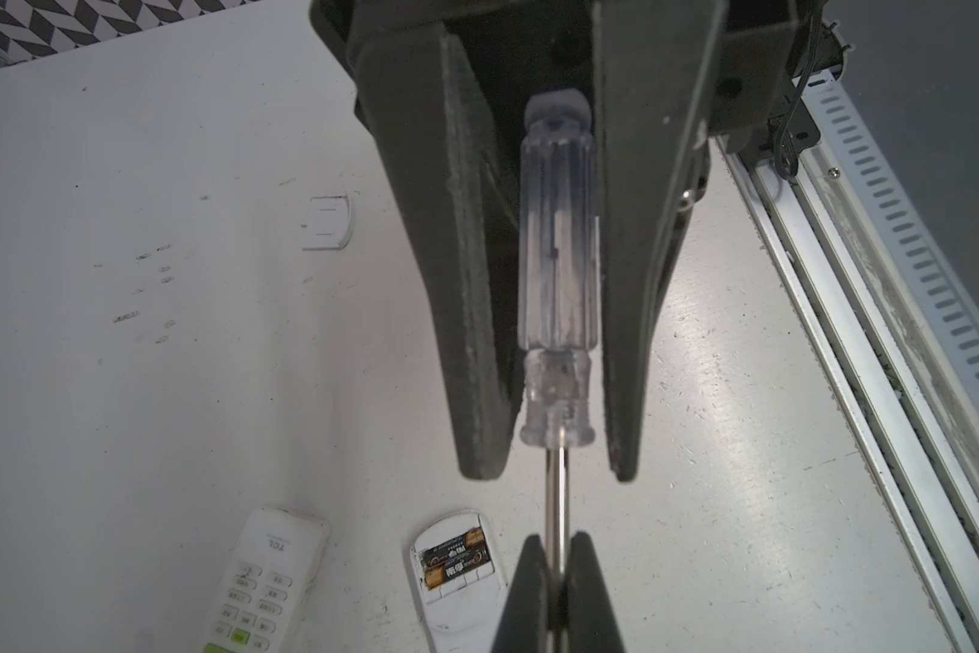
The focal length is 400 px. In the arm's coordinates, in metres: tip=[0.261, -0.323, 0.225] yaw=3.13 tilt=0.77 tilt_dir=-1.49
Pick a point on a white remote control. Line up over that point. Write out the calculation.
White remote control: pixel (460, 609)
Spot straight below the gripper: (563, 488)
Offset right in the picture ≈ -0.073 m
Offset up in the picture ≈ -0.074 m
Picture right, in the arm's axes = (cos(yaw), sin(yaw)) = (cos(3.13), sin(3.13)) = (-1.000, 0.012)
Picture up, in the arm's axes = (-sin(yaw), cos(yaw)) = (-0.012, -1.000)
Move = offset right × picture right + offset up × picture up = -0.073 × (-1.000, 0.012) + (-0.074) × (-0.012, -1.000) = (0.074, 0.073) m
Target = tip + move = (0.261, -0.323) + (0.074, 0.073) = (0.335, -0.250) m
Length of the move = √(0.074² + 0.073²) = 0.104 m
Already lined up (within 0.02 m)? 0.104 ≥ 0.02, so no
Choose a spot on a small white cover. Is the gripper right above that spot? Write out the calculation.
Small white cover: pixel (327, 221)
Spot straight below the gripper: (563, 488)
Offset right in the picture ≈ -0.206 m
Offset up in the picture ≈ 0.208 m
Picture right, in the arm's axes = (cos(yaw), sin(yaw)) = (cos(3.13), sin(3.13)) = (-1.000, 0.012)
Picture up, in the arm's axes = (-sin(yaw), cos(yaw)) = (-0.012, -1.000)
Move = offset right × picture right + offset up × picture up = -0.206 × (-1.000, 0.012) + 0.208 × (-0.012, -1.000) = (0.204, -0.210) m
Target = tip + move = (0.261, -0.323) + (0.204, -0.210) = (0.465, -0.533) m
Length of the move = √(0.204² + (-0.210)²) = 0.293 m
Lined up (within 0.02 m)? 0.293 ≥ 0.02, so no
